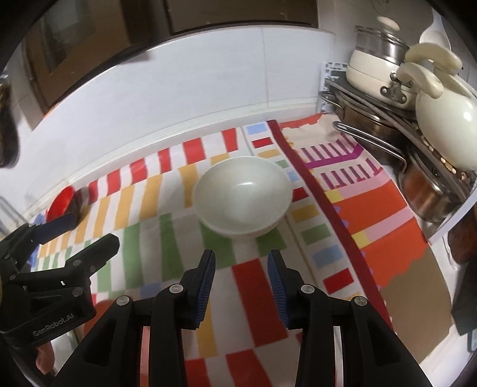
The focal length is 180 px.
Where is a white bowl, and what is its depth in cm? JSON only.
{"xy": [242, 196], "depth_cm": 26.9}
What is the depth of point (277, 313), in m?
0.174
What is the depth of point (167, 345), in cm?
4.4
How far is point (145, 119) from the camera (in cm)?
30.5
